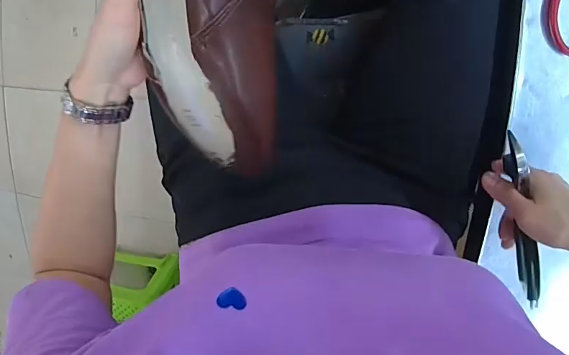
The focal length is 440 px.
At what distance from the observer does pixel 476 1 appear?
40.6 cm

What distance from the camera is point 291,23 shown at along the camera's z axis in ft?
1.660

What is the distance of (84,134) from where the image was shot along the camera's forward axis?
310 millimetres

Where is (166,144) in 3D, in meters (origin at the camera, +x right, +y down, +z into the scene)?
(-0.135, -0.035, 0.494)

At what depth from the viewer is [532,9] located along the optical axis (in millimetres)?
376

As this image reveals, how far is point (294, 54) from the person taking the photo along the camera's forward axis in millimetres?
511

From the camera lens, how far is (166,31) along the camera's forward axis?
26.3 cm

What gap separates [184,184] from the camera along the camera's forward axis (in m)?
0.477

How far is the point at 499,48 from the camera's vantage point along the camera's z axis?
0.409m

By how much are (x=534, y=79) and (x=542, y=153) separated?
0.084 m

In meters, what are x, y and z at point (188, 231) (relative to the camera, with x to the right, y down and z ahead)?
(-0.104, 0.061, 0.475)

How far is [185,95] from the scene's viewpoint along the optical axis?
29.7 cm

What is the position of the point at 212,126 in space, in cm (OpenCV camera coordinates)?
(-5.0, -3.5, 30.4)
